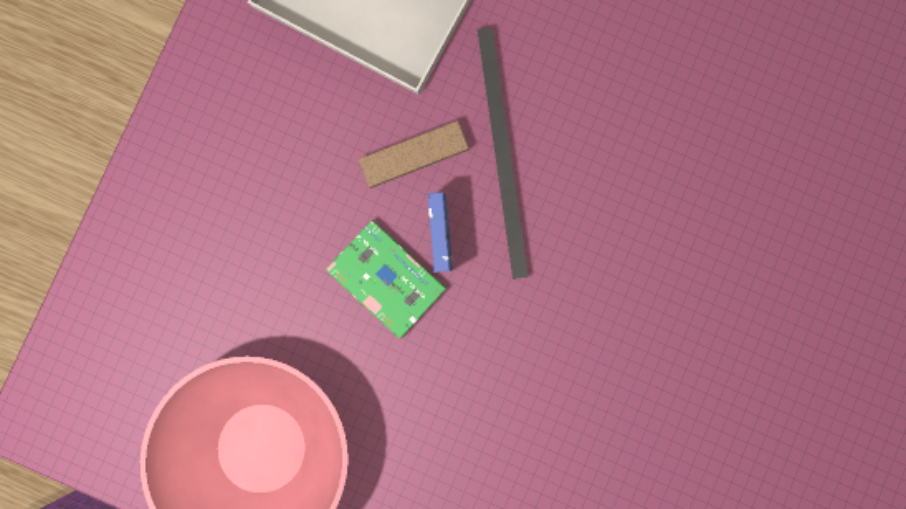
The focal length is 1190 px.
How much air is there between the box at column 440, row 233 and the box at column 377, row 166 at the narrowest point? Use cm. 3
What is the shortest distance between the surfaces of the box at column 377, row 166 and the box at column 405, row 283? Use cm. 3
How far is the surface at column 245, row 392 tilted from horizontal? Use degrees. 49
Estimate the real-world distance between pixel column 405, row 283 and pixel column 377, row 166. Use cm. 10
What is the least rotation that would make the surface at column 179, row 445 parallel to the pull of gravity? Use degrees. 36
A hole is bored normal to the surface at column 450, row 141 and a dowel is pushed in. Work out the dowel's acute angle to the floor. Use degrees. 90
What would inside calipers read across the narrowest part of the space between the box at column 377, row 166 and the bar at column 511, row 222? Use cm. 2
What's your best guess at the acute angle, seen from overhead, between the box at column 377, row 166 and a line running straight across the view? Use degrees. 21
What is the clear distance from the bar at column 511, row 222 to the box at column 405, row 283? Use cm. 6
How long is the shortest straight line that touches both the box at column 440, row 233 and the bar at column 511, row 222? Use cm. 5
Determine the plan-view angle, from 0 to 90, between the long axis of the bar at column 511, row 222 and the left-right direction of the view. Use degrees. 82
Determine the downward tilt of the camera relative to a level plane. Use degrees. 87
